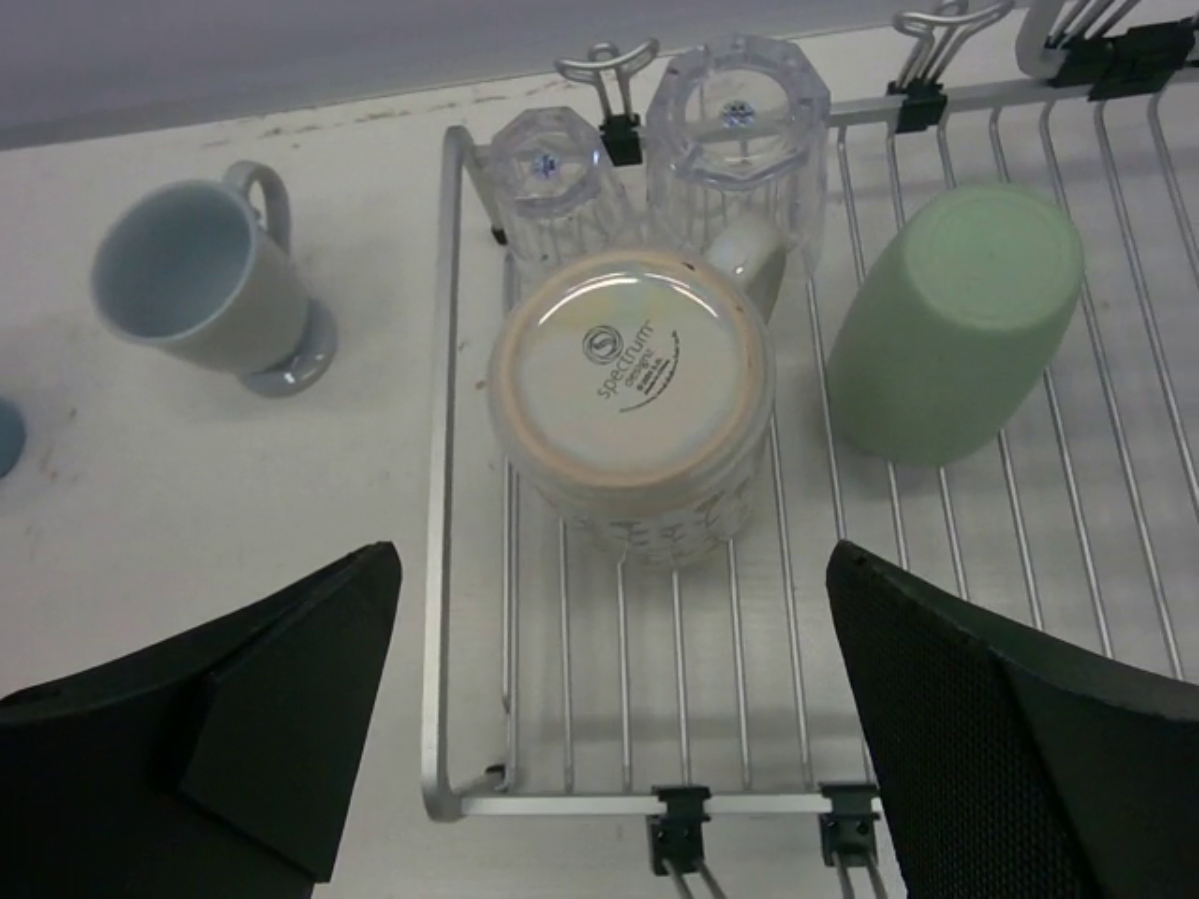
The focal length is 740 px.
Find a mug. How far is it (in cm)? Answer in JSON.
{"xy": [197, 281], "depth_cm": 38.6}
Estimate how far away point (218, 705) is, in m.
0.083
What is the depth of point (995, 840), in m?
0.083
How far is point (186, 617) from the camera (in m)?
0.390
